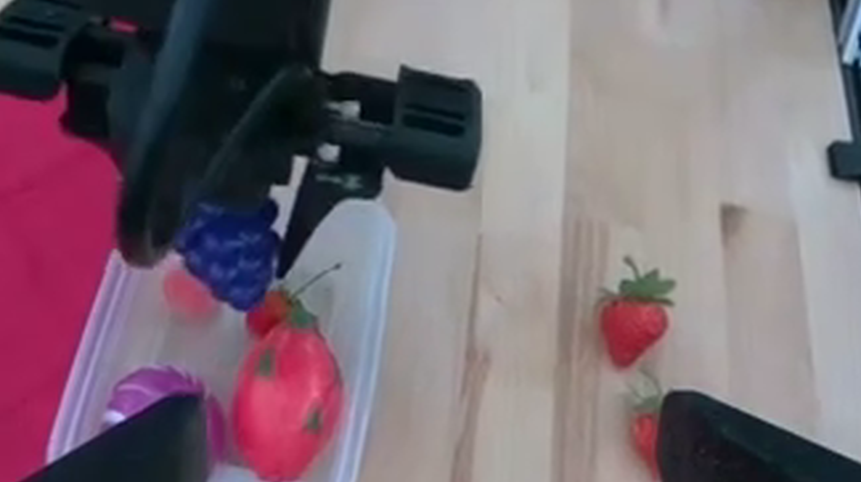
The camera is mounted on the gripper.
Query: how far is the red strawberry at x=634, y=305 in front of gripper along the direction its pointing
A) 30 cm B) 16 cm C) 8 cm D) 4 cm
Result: A
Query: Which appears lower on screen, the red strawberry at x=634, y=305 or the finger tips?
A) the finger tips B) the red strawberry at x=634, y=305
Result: A
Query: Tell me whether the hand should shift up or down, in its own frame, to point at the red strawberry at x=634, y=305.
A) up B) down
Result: B
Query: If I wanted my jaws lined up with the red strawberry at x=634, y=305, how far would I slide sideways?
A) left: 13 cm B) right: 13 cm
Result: B
